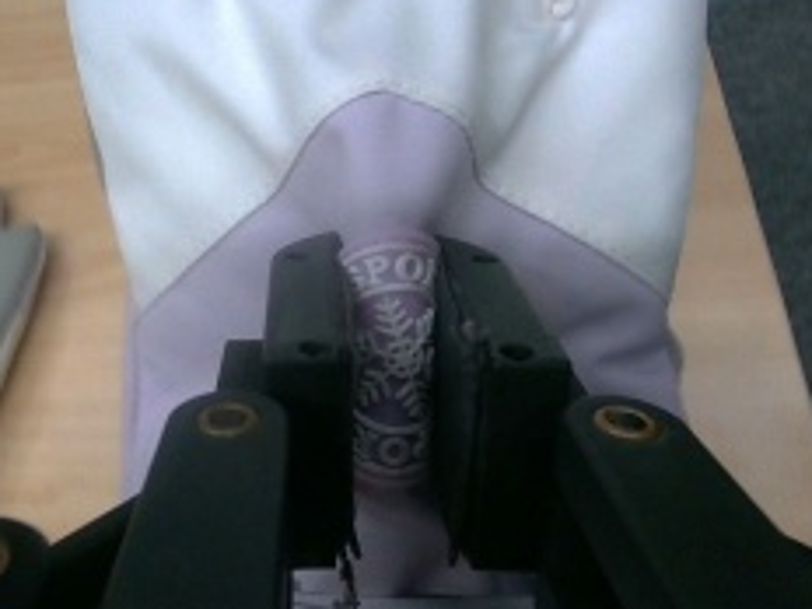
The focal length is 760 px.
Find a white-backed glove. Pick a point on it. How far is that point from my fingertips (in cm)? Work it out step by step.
Where the fingertips would meet: pixel (367, 313), depth ≈ 11.2 cm
White-backed glove: pixel (386, 29), depth ≈ 12.0 cm
Forward = object depth − fingertip depth = 12.0 − 11.2 = 0.8 cm
Right of the fingertips ≈ 0.4 cm
Down from the fingertips ≈ -4.4 cm
Total distance = √(forward² + right² + down²) = √(0.8² + 0.4² + (-4.4)²) = 4.5 cm
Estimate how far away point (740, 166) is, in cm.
25.6
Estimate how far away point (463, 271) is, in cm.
9.5
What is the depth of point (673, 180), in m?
0.14
